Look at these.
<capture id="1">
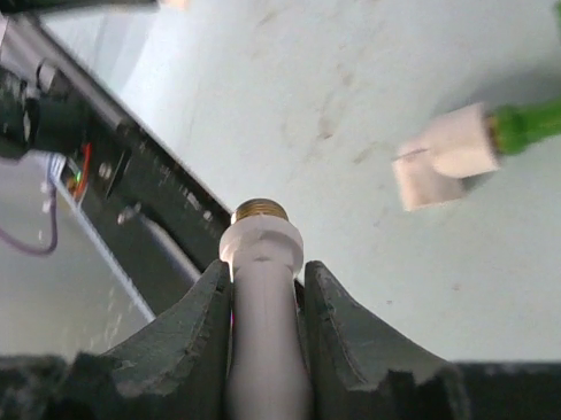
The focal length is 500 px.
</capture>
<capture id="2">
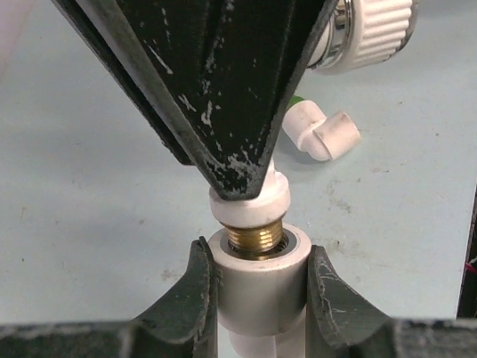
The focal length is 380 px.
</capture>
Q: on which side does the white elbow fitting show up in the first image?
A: right
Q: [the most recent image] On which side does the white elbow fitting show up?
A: right
